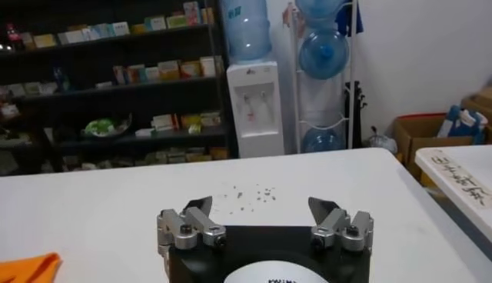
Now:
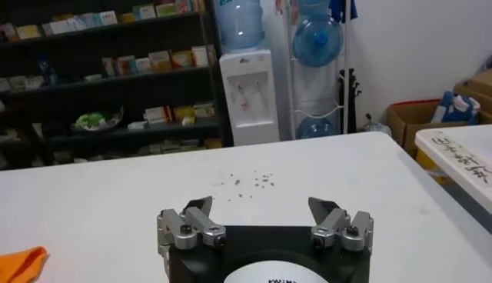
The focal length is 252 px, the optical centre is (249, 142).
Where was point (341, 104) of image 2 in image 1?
[347, 116]
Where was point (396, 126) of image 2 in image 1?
[401, 139]
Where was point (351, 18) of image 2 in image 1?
[357, 31]
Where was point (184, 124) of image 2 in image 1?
[190, 132]
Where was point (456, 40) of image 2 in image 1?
[462, 55]
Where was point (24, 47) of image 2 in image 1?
[40, 55]
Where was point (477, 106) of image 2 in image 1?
[485, 121]
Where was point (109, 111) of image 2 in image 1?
[118, 118]
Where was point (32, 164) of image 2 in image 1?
[42, 166]
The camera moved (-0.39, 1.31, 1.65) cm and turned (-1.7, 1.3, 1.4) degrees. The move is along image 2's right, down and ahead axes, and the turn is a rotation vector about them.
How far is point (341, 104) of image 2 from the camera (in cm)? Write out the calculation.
Same point in image 1: (347, 116)
Lens distortion: small
Without the rotation = (347, 116) rotated by (1.7, -1.3, -1.4) degrees = (340, 106)
Disparity in y = 106 - 104 = 2 px, too small to triangulate
Depth by eye: about 175.3 cm
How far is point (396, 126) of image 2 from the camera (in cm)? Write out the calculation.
Same point in image 1: (401, 139)
Lens distortion: small
Without the rotation = (401, 139) rotated by (1.7, -1.3, -1.4) degrees = (393, 128)
Disparity in x = 393 - 396 = -3 px, too small to triangulate
Depth by eye: about 171.7 cm
